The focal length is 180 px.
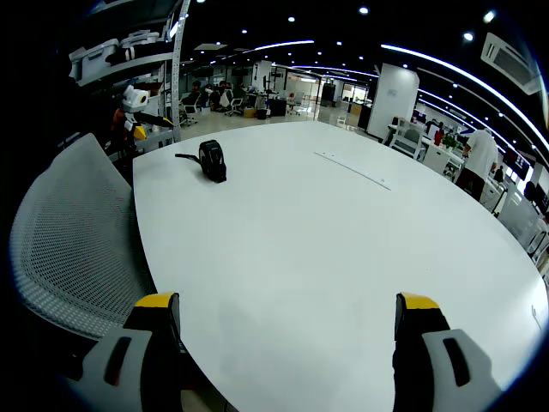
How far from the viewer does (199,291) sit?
208 millimetres

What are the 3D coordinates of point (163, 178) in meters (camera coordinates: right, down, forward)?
(-0.321, -0.089, 0.420)

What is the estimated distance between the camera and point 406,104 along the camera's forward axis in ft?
11.368

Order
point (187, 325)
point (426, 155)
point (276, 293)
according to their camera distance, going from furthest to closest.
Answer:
point (426, 155) → point (276, 293) → point (187, 325)

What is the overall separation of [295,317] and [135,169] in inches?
24.94

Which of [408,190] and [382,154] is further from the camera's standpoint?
[382,154]

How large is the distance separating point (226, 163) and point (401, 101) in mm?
5430

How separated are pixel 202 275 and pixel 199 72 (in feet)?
23.171

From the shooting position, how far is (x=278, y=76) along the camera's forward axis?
5181mm

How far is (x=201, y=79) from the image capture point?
4682 millimetres

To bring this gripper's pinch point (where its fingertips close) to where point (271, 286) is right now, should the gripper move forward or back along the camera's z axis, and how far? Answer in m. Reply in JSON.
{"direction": "forward", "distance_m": 0.105}

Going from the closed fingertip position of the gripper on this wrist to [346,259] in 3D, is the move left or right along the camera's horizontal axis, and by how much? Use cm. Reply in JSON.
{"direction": "right", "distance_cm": 10.4}

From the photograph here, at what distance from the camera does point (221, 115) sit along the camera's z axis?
14.711 feet

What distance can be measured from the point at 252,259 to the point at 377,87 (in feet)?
19.246

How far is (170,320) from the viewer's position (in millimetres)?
69

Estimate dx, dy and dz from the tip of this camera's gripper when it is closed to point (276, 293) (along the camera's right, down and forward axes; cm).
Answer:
(-0.9, 4.7, 9.7)

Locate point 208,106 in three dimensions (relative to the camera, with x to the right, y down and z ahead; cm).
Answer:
(-229.5, -328.4, 476.1)

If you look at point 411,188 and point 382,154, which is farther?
point 382,154

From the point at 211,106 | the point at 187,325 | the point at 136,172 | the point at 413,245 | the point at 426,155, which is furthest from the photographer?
the point at 211,106

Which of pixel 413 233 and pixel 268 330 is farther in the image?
pixel 413 233

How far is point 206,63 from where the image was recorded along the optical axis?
14.594 feet

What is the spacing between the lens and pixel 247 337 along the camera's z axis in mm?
171

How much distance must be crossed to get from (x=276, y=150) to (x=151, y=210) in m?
0.450

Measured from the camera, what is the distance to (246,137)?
0.712m

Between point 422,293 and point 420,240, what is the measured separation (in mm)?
147

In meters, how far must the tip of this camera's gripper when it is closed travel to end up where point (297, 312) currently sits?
0.103

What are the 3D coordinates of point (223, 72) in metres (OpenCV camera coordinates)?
(-2.047, -4.952, 4.909)
